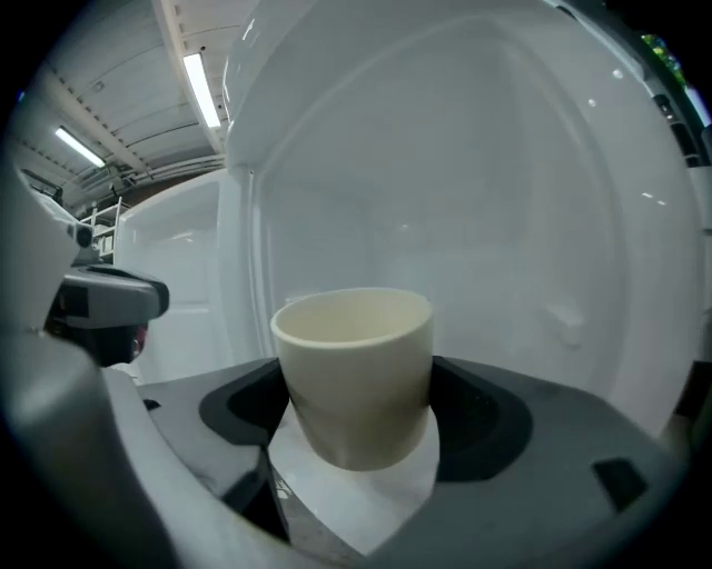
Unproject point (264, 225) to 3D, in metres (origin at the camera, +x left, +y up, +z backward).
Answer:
(0.105, 0.062, -0.165)

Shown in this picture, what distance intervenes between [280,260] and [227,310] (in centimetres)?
8.7

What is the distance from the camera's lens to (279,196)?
172mm

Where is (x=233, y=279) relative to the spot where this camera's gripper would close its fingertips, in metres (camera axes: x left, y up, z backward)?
(0.134, 0.055, -0.054)

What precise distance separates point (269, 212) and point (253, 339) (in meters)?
0.15

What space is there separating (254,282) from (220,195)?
0.12 m

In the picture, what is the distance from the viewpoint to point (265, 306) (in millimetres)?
177

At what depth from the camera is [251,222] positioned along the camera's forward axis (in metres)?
0.16

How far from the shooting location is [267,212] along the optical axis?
0.17 m

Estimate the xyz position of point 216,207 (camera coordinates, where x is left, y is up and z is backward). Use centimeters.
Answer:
(18.8, 9.8, -17.0)

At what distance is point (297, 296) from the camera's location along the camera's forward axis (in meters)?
0.20

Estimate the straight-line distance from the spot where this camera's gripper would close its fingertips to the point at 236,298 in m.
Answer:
0.15

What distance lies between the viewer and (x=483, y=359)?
0.608ft

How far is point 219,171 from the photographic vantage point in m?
0.15

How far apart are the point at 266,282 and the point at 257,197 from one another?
0.10 metres

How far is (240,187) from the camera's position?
15.5 cm

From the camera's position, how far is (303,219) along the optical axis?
197 millimetres

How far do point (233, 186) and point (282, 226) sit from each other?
0.259ft

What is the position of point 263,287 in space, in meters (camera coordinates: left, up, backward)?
(0.108, -0.007, -0.172)

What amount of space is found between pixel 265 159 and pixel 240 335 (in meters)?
0.20
